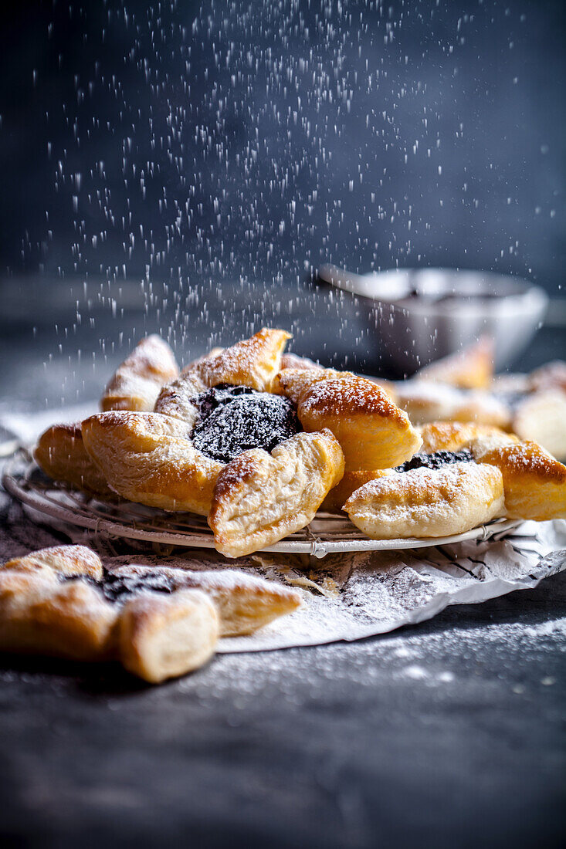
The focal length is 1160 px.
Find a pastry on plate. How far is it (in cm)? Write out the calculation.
Location: (250, 441)
Edges: (94, 461), (408, 421)
Size in pixels = √((408 - 94)² + (461 - 421)²) = 317 px
True size ≈ 9.7 cm
Depth = focal length · true size / size in pixels = 1160 · 9.7 / 317 = 35.5 cm
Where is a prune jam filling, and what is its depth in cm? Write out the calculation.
Location: (242, 421)
Edges: (194, 427), (296, 416)
Size in pixels = √((296 - 194)² + (427 - 416)²) = 103 px
True size ≈ 3.3 cm
Depth = focal length · true size / size in pixels = 1160 · 3.3 / 103 = 37.2 cm
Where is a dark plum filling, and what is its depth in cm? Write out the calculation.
Location: (127, 584)
Edges: (62, 579), (174, 585)
Size in pixels = √((174 - 62)² + (585 - 579)²) = 112 px
True size ≈ 3.0 cm
Depth = focal length · true size / size in pixels = 1160 · 3.0 / 112 = 31.1 cm
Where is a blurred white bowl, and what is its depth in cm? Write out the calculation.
Location: (445, 312)
Edges: (320, 276), (541, 320)
Size in pixels = √((541 - 320)² + (320 - 276)²) = 225 px
True size ≈ 11.7 cm
Depth = focal length · true size / size in pixels = 1160 · 11.7 / 225 = 60.3 cm
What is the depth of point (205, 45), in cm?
54.0
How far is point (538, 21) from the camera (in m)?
0.70
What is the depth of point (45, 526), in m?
0.38
